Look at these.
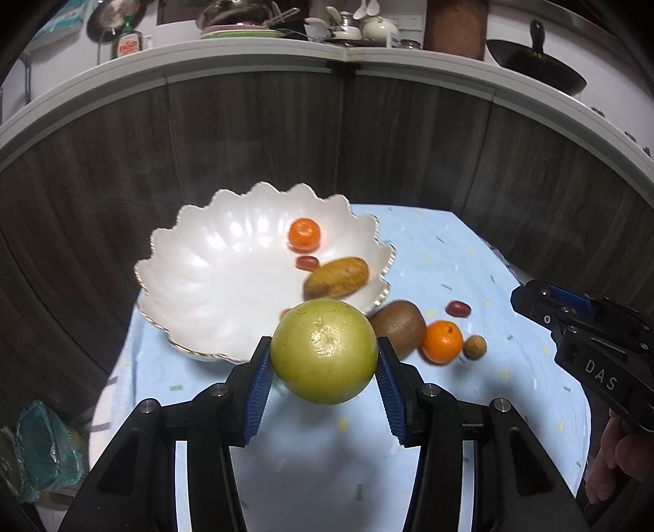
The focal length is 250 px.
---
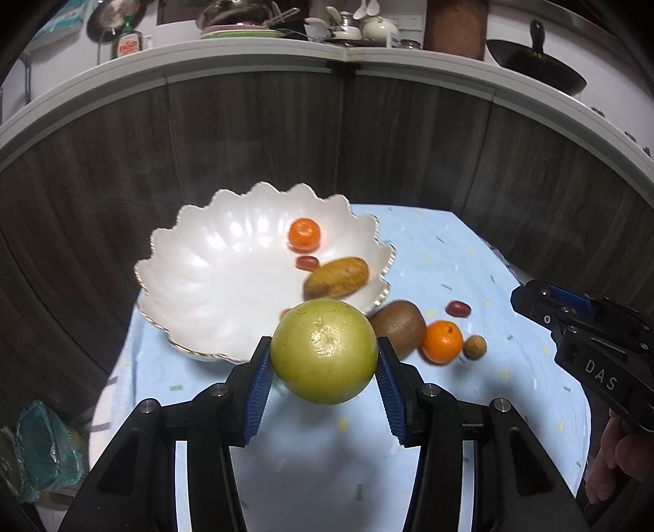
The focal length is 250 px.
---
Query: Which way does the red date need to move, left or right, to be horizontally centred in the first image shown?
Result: left
